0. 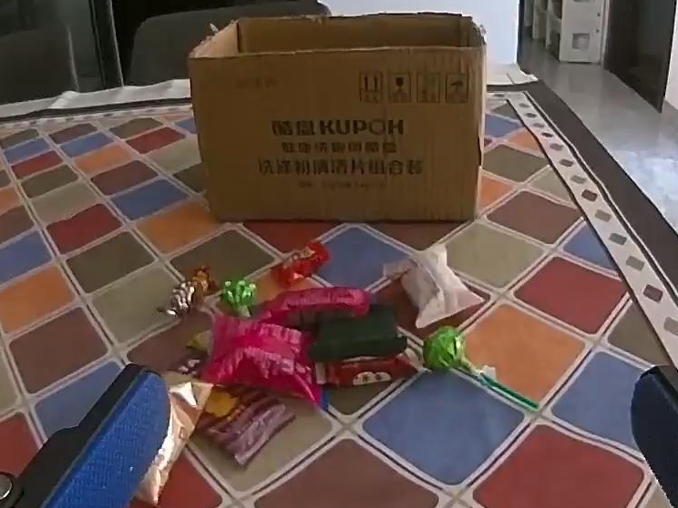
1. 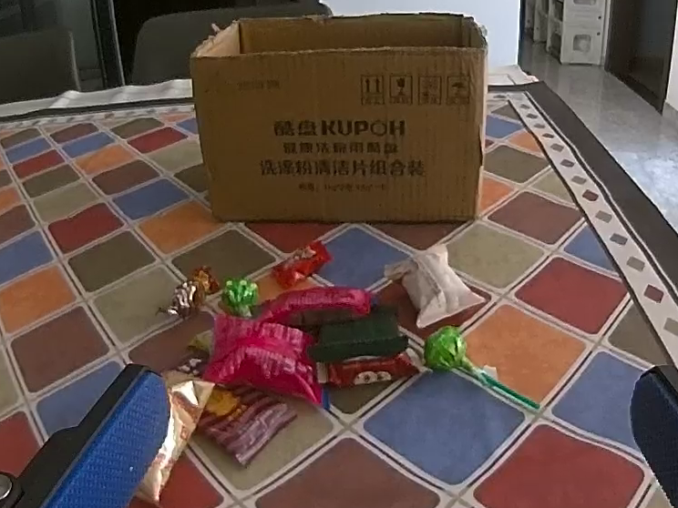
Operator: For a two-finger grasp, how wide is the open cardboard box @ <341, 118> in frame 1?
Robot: Maybe 225 mm.
